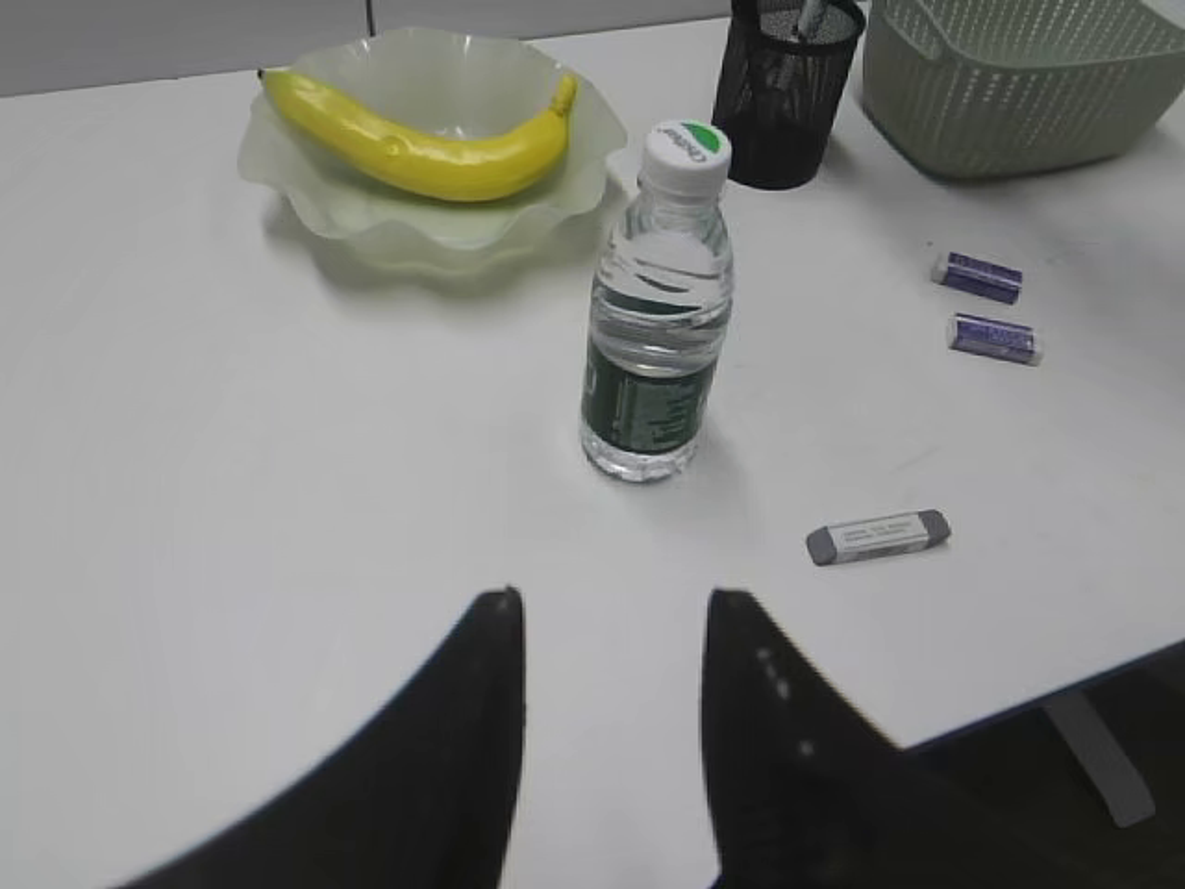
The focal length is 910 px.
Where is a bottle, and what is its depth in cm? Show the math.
Position in the image: (660, 313)
Edges: (593, 295), (730, 307)
Span in the image = √((730 - 593)² + (307 - 295)²) = 138 px
Real span ≈ 5.4 cm
Distance from the camera = focal length · real span / span in the image = 910 · 5.4 / 138 = 35.6 cm
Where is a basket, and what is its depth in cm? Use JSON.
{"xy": [985, 87], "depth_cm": 55.1}
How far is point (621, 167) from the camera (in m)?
0.600
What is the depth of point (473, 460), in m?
0.433
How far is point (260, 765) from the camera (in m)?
0.336
